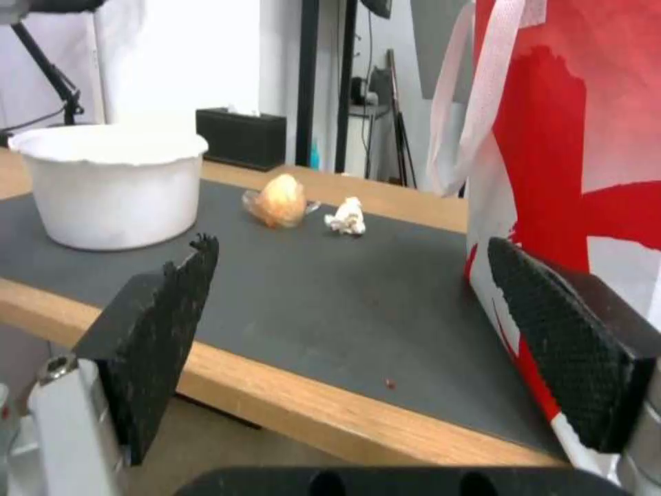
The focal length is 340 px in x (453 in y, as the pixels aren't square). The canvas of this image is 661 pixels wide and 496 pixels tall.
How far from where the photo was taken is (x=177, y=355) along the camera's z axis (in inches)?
3.83

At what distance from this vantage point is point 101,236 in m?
0.405

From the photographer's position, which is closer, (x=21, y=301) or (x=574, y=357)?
(x=574, y=357)

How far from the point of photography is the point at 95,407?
6.6 centimetres

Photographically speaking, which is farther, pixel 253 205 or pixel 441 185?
pixel 253 205

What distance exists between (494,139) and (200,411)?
130.7cm

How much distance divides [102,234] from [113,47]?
842 millimetres

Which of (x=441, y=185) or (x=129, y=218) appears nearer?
(x=441, y=185)

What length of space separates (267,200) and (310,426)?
0.331 meters

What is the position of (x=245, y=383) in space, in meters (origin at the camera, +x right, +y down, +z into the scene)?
(-0.071, 0.085, 0.275)

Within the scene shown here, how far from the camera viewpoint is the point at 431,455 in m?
0.239

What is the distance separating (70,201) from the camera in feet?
1.263

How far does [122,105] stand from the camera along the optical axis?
3.456ft

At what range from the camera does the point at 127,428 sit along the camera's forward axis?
0.246 feet

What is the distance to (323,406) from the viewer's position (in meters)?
0.264

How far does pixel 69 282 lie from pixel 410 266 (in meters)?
0.419

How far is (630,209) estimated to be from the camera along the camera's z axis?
0.626 ft

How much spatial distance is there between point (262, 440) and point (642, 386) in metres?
1.276

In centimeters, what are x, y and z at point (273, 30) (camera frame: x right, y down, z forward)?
(-16.5, -44.8, 93.6)

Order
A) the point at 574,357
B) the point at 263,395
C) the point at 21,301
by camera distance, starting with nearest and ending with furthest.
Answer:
the point at 574,357 → the point at 263,395 → the point at 21,301

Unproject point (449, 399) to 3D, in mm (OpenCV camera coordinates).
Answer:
(99, 98, 282)

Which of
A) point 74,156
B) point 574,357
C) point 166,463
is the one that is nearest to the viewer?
point 574,357

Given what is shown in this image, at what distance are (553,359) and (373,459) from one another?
0.182 metres
